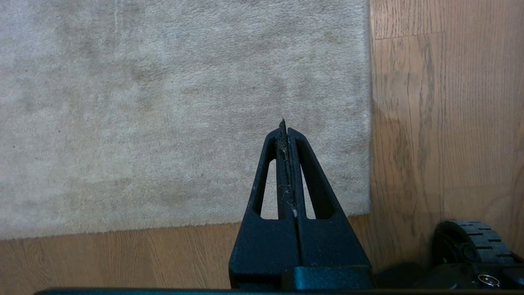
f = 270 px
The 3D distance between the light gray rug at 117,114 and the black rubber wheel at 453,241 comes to 686 mm.
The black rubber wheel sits 472 mm from the camera.
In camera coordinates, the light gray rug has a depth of 538 mm.
